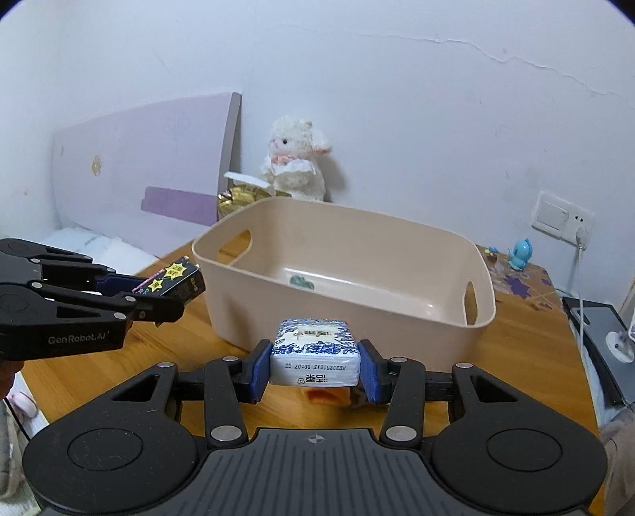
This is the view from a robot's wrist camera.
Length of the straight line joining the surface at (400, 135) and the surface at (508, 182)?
Roughly 26.4 centimeters in a straight line.

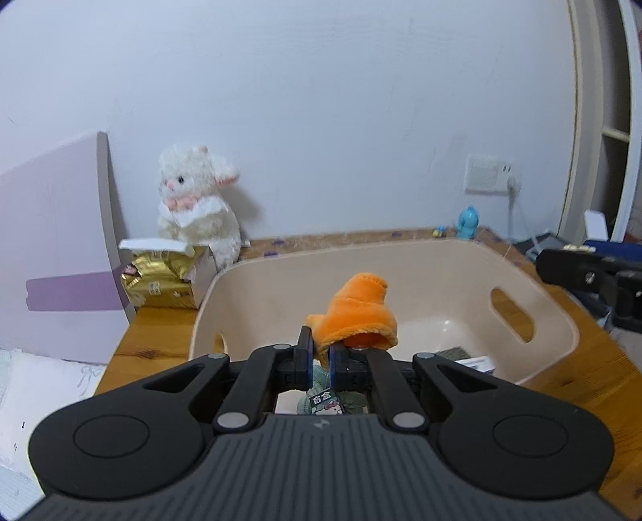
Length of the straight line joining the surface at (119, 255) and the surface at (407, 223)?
Roughly 63.6 centimeters in a straight line.

